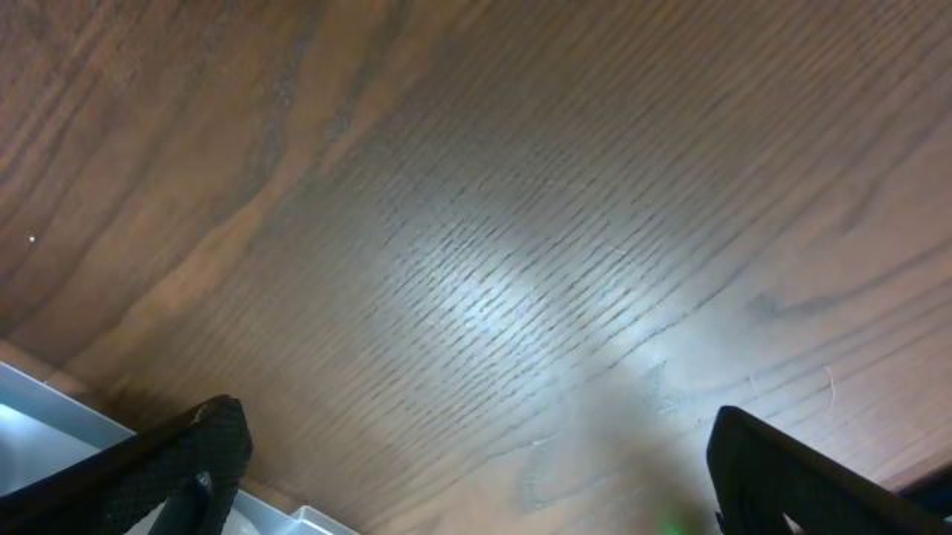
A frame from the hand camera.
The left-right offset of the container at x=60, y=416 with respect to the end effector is 7.9 in left.
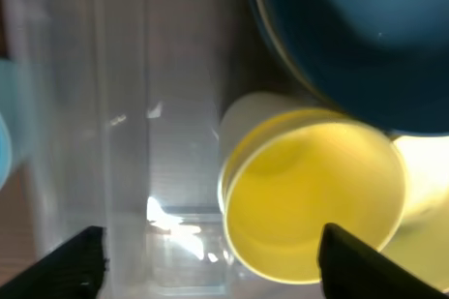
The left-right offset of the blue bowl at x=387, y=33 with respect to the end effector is 4.5 in right.
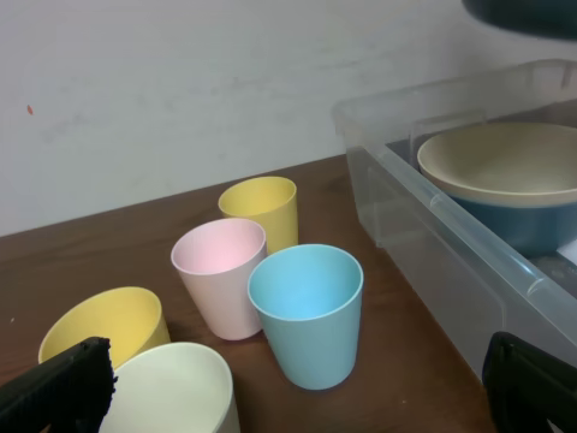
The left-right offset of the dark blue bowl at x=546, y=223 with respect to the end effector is 8.3 in right.
